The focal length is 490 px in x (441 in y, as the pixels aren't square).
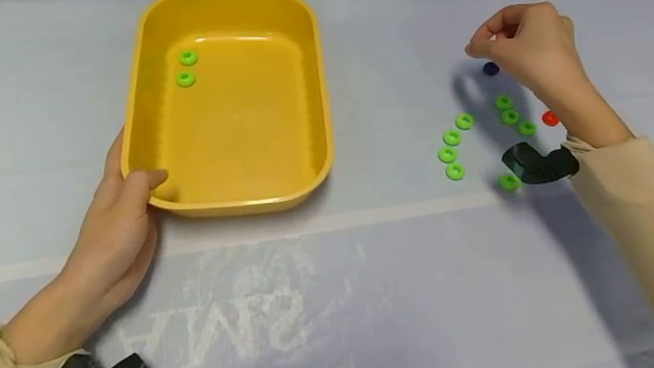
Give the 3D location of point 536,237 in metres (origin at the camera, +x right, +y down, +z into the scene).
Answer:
(0.186, 0.052, 0.442)

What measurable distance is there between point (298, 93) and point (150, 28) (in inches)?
5.95

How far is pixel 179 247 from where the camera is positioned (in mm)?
420

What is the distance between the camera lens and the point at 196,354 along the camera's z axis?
0.39 metres

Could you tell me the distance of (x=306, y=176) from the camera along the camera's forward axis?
0.45 metres

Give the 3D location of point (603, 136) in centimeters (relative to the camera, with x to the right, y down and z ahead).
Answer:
(19.8, -3.7, 34.3)

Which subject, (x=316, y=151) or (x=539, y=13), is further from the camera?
(x=316, y=151)

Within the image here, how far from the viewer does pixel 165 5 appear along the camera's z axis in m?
0.43

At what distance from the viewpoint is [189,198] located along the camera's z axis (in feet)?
1.41

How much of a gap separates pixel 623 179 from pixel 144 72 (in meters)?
0.39

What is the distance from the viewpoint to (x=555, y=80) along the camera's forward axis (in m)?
0.35

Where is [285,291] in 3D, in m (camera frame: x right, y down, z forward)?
(-0.033, 0.094, 0.414)

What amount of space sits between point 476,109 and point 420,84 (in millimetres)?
83

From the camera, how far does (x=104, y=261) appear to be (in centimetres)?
33.4

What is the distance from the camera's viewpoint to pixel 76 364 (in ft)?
1.13

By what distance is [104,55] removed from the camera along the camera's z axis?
469 millimetres

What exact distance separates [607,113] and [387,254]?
0.701 ft

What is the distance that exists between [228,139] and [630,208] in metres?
0.33

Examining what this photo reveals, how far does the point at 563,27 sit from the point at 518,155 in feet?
0.40
